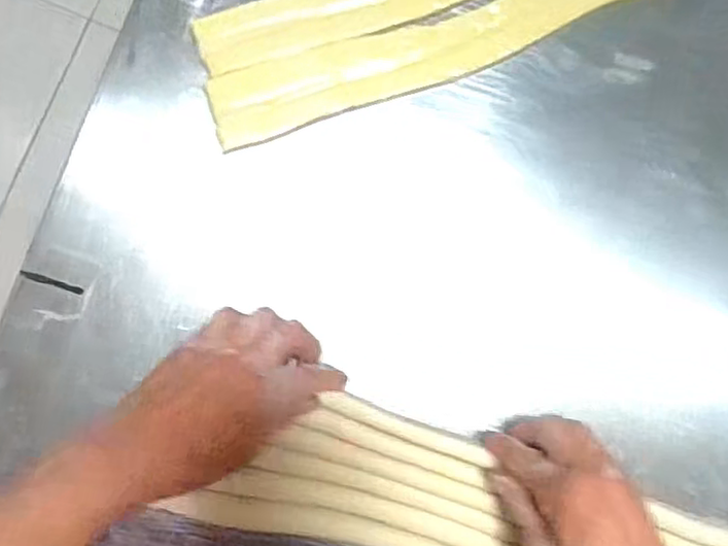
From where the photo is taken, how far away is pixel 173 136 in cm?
45.5

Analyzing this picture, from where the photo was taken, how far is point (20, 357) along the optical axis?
0.433 metres

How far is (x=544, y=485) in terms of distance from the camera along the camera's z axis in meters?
0.388

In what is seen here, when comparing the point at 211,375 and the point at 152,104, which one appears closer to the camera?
the point at 211,375

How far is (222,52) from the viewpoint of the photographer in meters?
0.458

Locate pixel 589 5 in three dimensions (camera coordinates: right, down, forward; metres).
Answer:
(0.165, -0.196, 0.493)

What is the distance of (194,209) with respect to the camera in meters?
0.456

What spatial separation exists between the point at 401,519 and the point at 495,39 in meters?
0.336

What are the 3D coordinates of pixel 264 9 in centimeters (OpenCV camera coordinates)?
(-6.9, -18.3, 46.9)

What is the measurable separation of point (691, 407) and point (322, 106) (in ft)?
1.115

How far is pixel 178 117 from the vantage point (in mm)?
455

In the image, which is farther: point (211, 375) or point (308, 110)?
point (308, 110)

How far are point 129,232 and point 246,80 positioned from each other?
129mm

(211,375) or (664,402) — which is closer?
(211,375)

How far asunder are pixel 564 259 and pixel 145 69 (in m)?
0.326

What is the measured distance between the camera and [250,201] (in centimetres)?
46.6

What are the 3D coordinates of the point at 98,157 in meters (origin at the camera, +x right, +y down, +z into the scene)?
(-0.175, -0.077, 0.448)

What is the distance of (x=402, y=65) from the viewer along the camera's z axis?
476mm

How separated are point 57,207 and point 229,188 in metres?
0.112

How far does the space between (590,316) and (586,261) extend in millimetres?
41

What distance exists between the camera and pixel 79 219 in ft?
1.463
